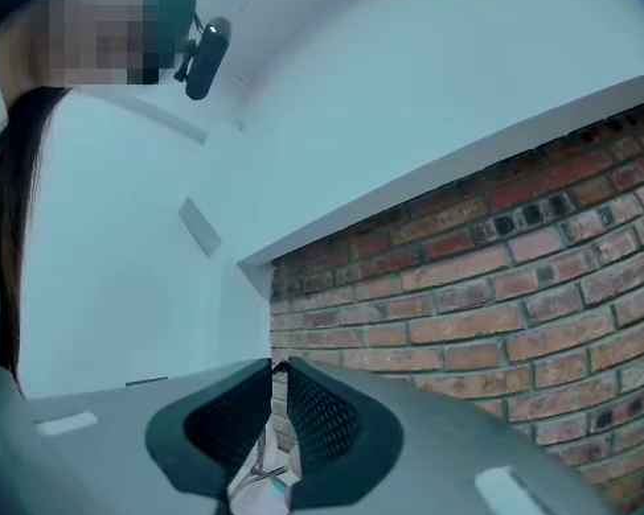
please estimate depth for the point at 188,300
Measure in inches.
23.3

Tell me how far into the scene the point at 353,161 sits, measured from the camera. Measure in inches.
17.8

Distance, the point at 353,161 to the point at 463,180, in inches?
10.7

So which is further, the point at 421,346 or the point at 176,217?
point at 176,217

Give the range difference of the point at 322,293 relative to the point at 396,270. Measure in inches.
4.7

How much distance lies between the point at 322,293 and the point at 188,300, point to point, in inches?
18.4

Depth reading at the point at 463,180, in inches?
17.0

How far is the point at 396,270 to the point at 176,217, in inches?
30.5

